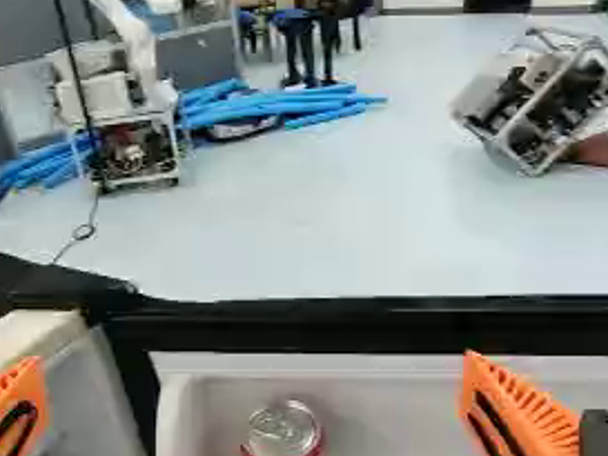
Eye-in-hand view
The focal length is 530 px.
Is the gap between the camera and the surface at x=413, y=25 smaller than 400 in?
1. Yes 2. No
1
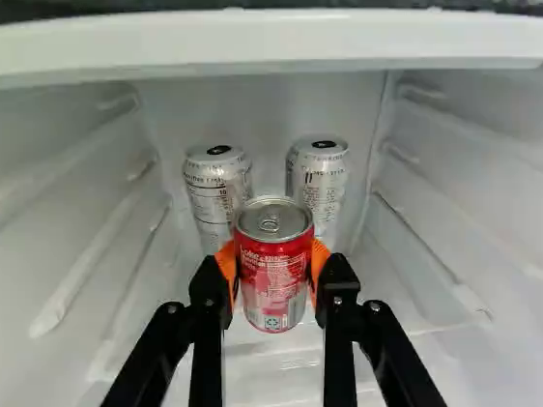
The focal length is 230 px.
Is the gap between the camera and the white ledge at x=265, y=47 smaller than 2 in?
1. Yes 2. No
2
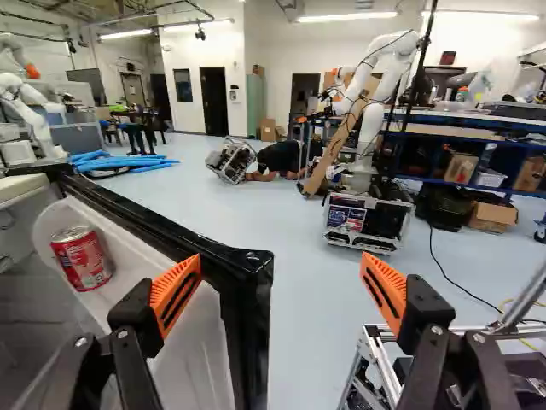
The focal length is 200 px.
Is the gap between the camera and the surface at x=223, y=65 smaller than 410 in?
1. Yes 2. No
1
